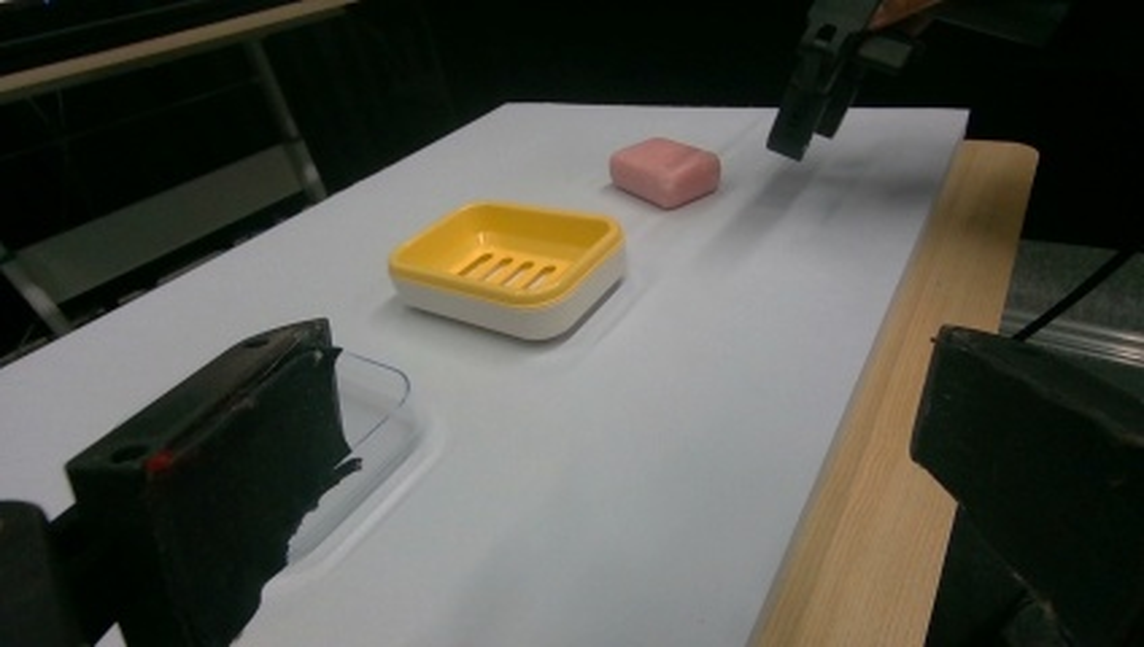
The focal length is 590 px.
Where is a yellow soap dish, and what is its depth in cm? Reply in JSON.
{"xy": [511, 268], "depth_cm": 37.6}
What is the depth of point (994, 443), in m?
0.074
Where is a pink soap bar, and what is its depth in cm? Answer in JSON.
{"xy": [665, 171], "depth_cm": 41.5}
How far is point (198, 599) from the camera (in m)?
0.061
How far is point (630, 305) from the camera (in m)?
0.339
